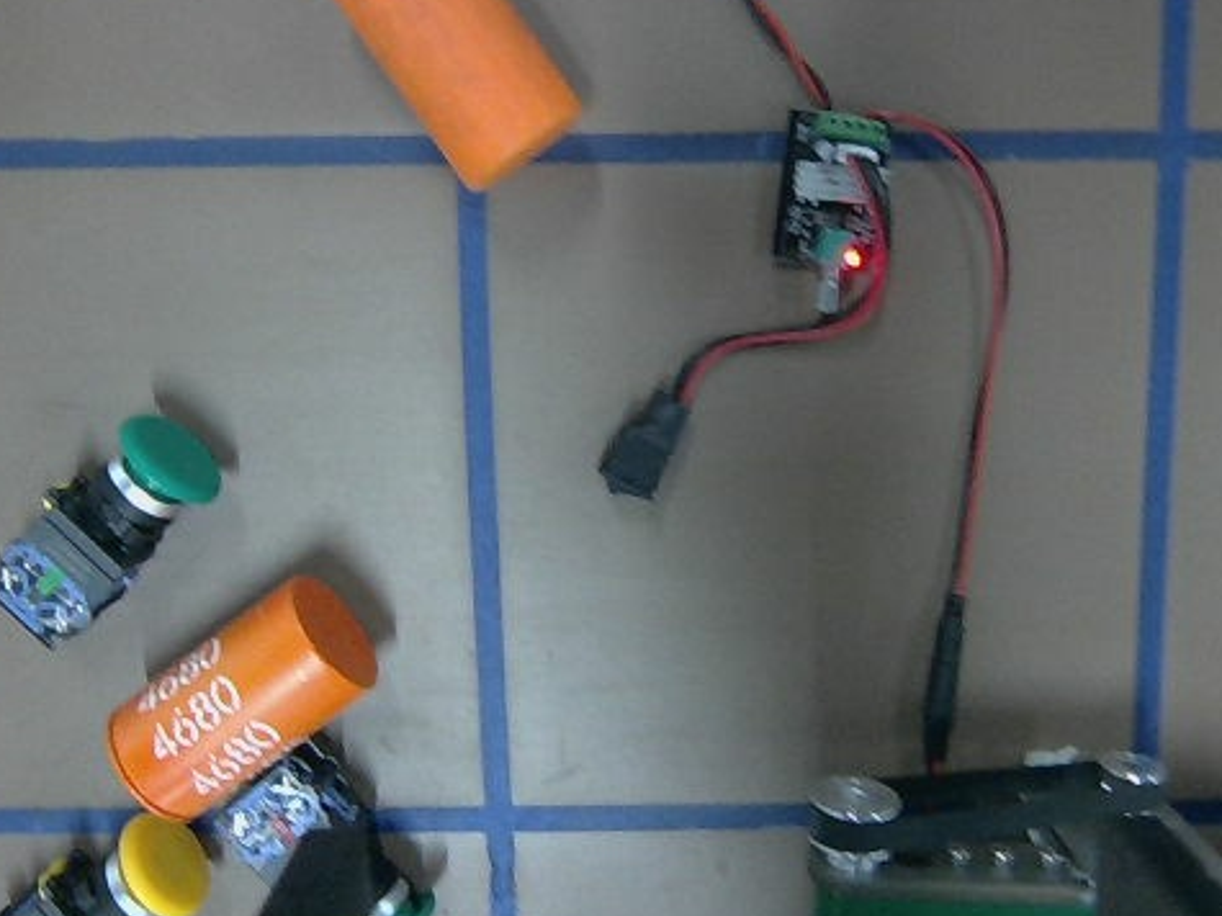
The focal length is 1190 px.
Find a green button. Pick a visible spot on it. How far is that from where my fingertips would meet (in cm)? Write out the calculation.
Where the fingertips would meet: at (722, 847), depth ≈ 16.0 cm
Green button: at (168, 459), depth ≈ 39.5 cm
Ahead = object depth - fingertip depth = 39.5 - 16.0 = 23.5 cm
Right of the fingertips ≈ -16.5 cm
Down from the fingertips ≈ -4.4 cm
Distance = sqrt(ahead^2 + right^2 + down^2) = sqrt(23.5^2 + (-16.5)^2 + (-4.4)^2) = 29.0 cm
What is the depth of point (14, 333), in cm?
41.6
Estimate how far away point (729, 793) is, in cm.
44.2
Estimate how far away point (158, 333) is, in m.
0.417
